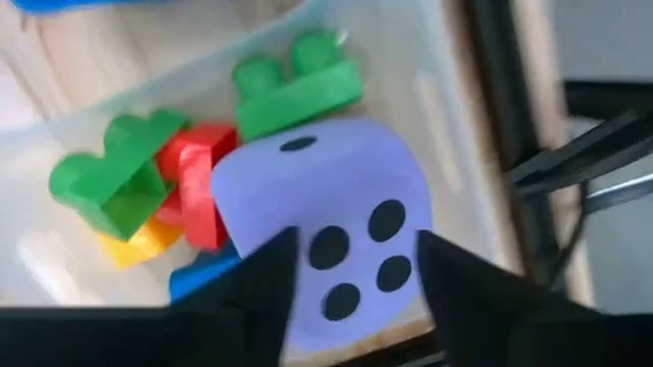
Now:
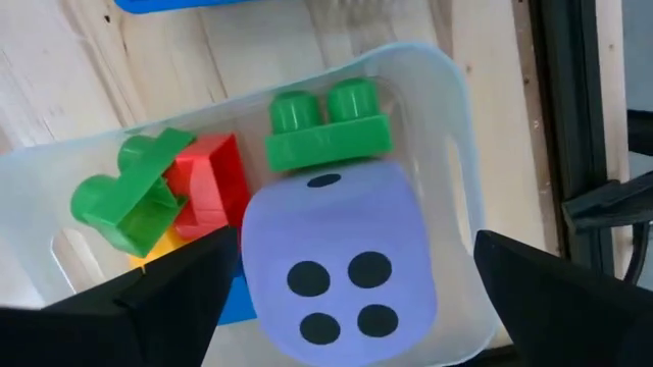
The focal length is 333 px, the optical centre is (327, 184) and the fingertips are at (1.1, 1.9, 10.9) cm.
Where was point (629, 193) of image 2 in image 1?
[566, 156]
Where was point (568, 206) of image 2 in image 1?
[510, 176]
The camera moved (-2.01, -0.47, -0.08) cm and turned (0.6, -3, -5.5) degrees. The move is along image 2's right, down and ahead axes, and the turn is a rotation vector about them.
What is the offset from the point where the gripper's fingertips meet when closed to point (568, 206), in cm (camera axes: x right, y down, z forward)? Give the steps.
In image 1: (510, 176)
Lens distortion: small
Without the rotation = (510, 176) rotated by (-0.6, 3, 5.5) degrees = (533, 198)
Parallax in x = 533 - 568 = -35 px
Pixels from centre = 533 - 327 = 206 px
Depth = (focal length * move right - pixels from centre * move ahead) / parallax = (333 * (-2.01) - 206 * (-0.08)) / (-35) = (-669.33 - (-16.48)) / (-35) = -652.85 / (-35) = 18.7 cm
Right of the camera ≈ 13.8 cm
Down from the camera ≈ 1.2 cm
Offset = (right, down, depth) - fingertips = (13.8, 1.2, 18.7) - (1.1, 1.9, 10.9) = (12.7, -0.7, 7.8) cm
Between the fingers? no
